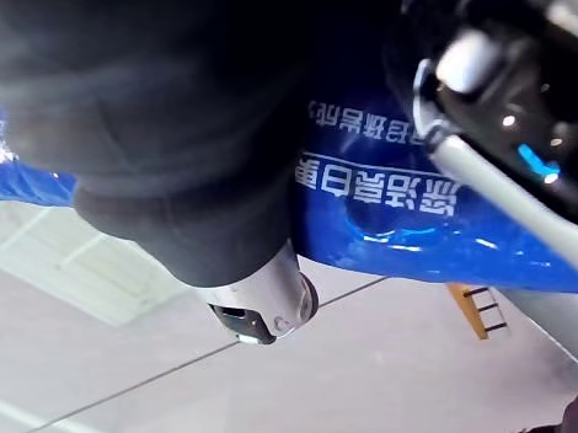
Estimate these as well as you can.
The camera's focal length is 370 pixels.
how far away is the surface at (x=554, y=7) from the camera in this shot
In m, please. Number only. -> 0.039
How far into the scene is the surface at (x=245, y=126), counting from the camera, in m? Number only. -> 0.069
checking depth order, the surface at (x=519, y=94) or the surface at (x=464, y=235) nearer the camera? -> surface at (x=519, y=94)
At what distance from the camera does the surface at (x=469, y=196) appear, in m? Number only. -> 0.077
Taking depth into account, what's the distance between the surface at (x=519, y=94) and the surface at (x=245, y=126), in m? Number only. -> 0.043
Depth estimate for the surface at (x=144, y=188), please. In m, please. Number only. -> 0.073
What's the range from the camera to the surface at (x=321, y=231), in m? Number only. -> 0.101
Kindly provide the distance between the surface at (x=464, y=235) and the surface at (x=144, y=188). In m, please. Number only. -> 0.067
